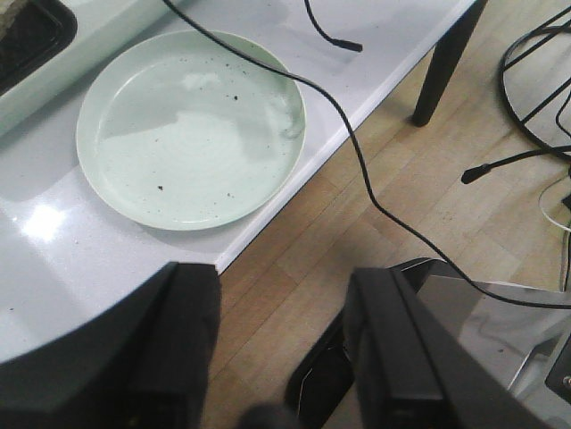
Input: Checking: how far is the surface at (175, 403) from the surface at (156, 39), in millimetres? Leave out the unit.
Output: 366
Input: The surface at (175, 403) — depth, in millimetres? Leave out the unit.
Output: 73
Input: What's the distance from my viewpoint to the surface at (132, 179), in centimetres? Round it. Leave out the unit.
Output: 35
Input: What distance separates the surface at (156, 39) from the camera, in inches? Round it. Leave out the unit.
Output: 15
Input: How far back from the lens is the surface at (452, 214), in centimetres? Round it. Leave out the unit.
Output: 114
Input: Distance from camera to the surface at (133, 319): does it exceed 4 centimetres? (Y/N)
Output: Y
